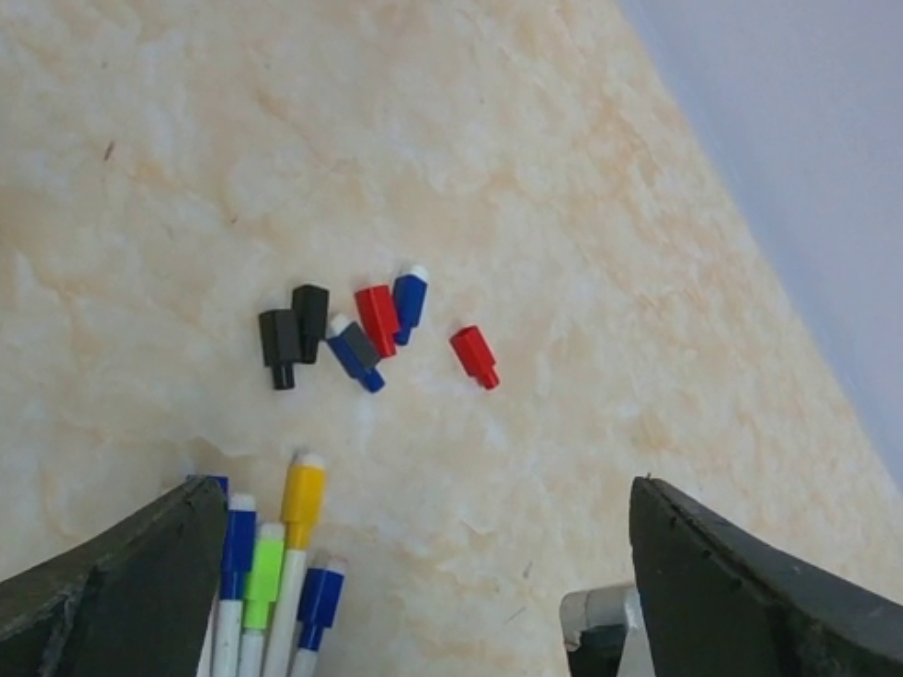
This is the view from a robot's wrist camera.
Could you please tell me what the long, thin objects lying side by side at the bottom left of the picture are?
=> They are marker pens with their caps on.
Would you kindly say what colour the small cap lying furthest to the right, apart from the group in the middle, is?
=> Red
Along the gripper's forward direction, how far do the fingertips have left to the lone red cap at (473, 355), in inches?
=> Approximately 7.9 inches
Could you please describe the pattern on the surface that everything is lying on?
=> A mottled, marble-like pattern
